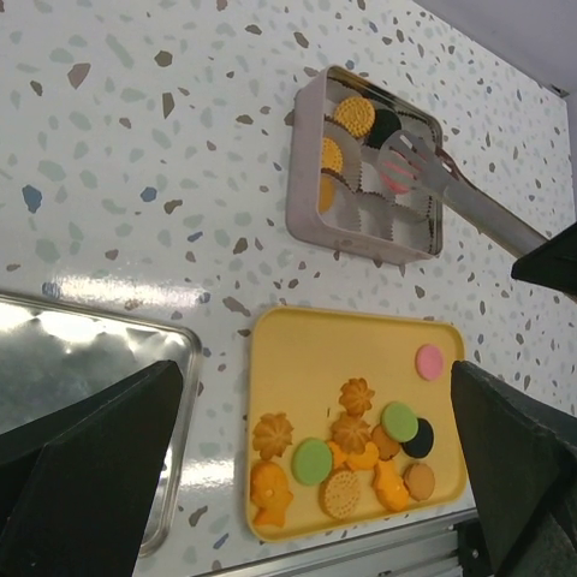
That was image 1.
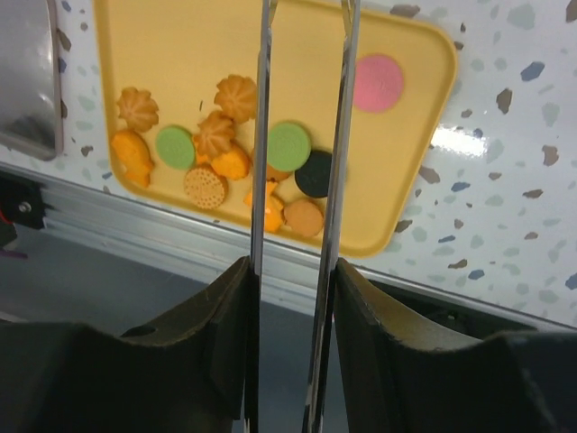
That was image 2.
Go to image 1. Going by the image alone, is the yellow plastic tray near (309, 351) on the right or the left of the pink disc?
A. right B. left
B.
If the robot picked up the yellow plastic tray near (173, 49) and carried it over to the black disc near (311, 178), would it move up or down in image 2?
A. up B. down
B.
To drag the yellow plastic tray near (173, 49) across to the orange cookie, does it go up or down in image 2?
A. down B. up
A.
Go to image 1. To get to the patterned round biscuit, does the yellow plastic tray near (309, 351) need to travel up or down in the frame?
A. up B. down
A.
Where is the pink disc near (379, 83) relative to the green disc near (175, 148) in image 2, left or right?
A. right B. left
A.
